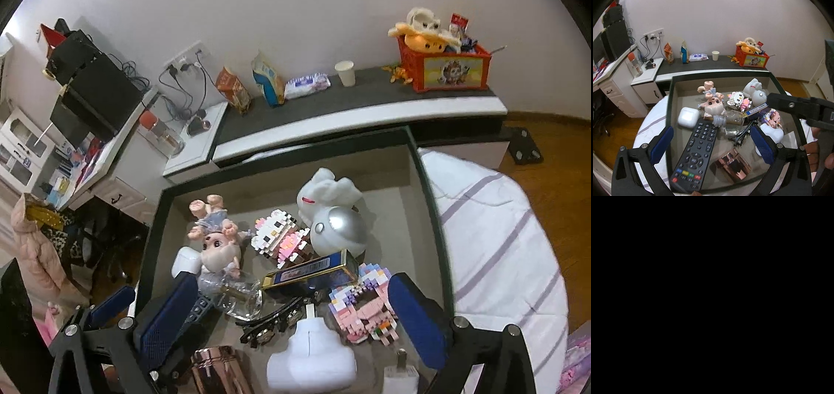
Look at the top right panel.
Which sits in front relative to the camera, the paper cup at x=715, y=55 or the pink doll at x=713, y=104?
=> the pink doll
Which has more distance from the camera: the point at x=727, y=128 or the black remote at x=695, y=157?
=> the point at x=727, y=128
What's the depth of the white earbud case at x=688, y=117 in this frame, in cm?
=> 18.0 cm
